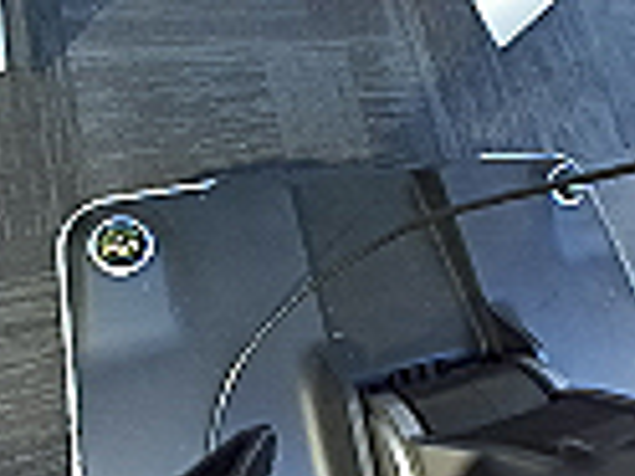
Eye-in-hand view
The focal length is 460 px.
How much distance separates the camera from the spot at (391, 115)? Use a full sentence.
The picture puts the spot at (391, 115) at a depth of 88.6 cm.

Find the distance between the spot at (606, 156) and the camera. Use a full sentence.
Measured from the camera, the spot at (606, 156) is 103.9 cm away.

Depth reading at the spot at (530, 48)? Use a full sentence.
Measured from the camera, the spot at (530, 48) is 105.0 cm away.

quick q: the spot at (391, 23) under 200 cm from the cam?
yes

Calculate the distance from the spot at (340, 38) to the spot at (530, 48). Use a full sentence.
The direct distance between the spot at (340, 38) and the spot at (530, 48) works out to 47.1 cm.

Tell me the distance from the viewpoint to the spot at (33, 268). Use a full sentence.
Along the camera's viewing axis, the spot at (33, 268) is 63.2 cm out.

